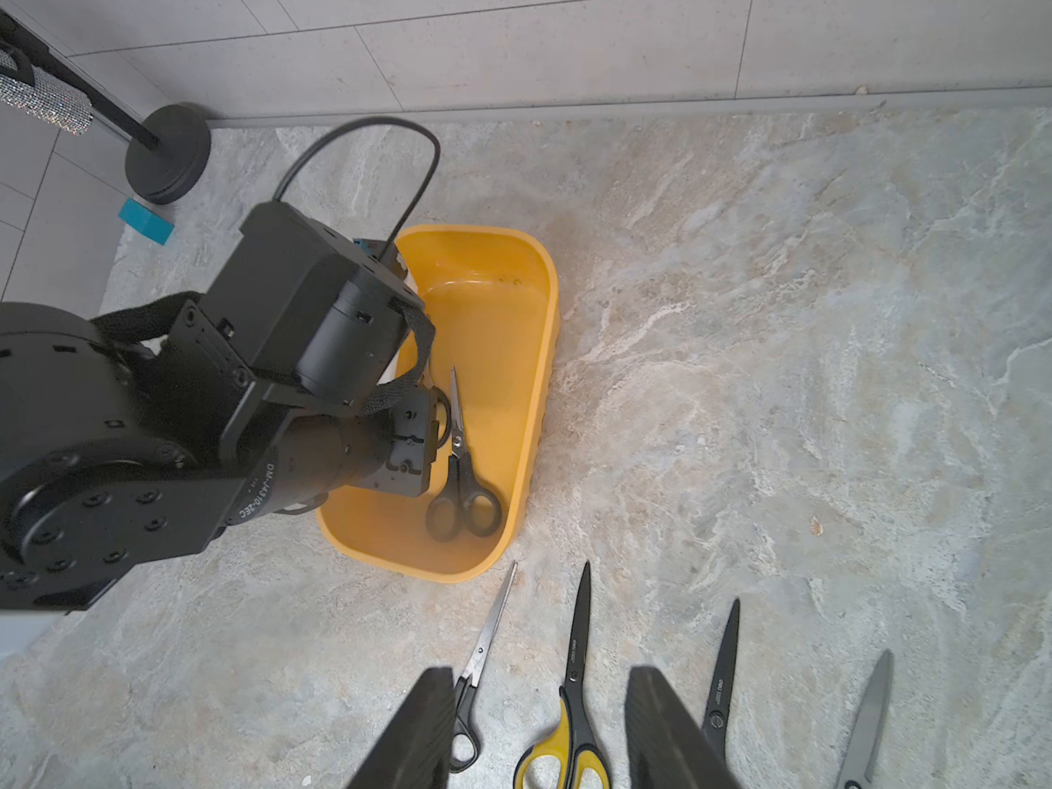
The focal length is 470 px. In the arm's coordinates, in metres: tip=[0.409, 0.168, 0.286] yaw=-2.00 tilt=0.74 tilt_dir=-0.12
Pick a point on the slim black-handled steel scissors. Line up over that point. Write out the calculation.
Slim black-handled steel scissors: pixel (469, 505)
Spot straight below the gripper: (636, 580)
Gap right in the picture: about -0.133 m
Gap up in the picture: about 0.052 m
Picture right, in the arm's axes = (cos(yaw), sin(yaw)) = (cos(-2.00), sin(-2.00)) = (-0.416, -0.909)
Picture up, in the arm's axes = (-sin(yaw), cos(yaw)) = (0.909, -0.416)
Move = gap right * picture right + gap up * picture up = -0.133 * (-0.416, -0.909) + 0.052 * (0.909, -0.416) = (0.103, 0.099) m
Target = tip + move = (0.409, 0.168) + (0.103, 0.099) = (0.512, 0.267) m
Distance to move = sqrt(0.103^2 + 0.099^2) = 0.143 m
Lined up before moving (within 0.02 m)? 0.143 >= 0.02, so no
